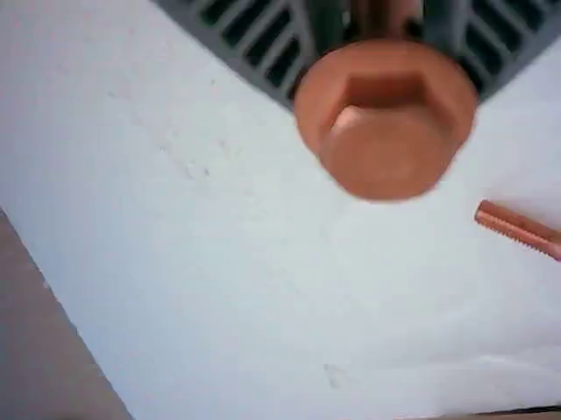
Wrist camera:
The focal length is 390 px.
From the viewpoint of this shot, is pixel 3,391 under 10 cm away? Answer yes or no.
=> no
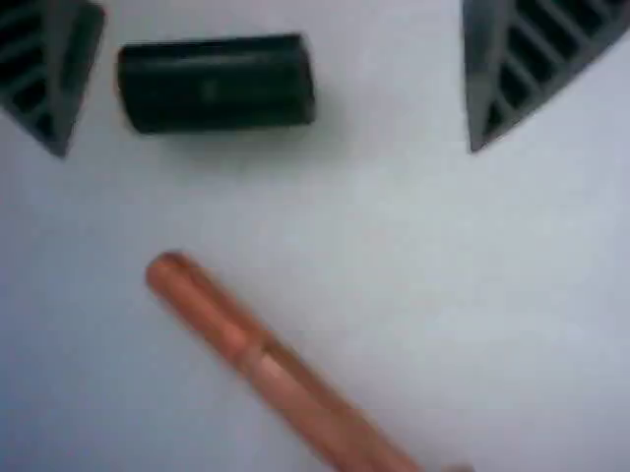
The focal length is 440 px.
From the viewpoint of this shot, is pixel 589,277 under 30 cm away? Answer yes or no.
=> yes
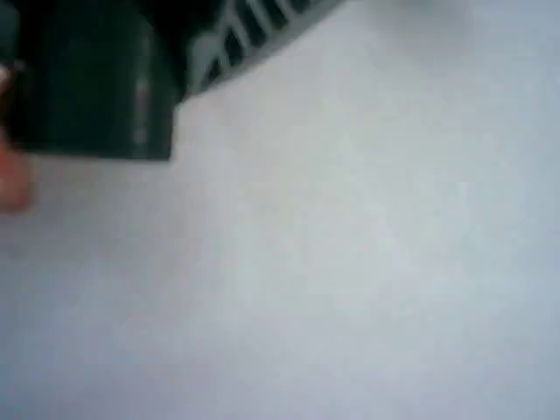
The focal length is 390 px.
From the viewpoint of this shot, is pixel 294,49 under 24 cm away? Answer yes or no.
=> yes
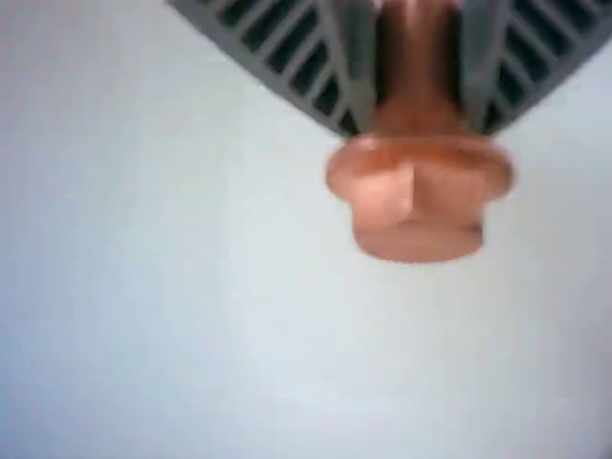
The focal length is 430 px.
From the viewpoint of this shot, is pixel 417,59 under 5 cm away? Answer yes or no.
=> no
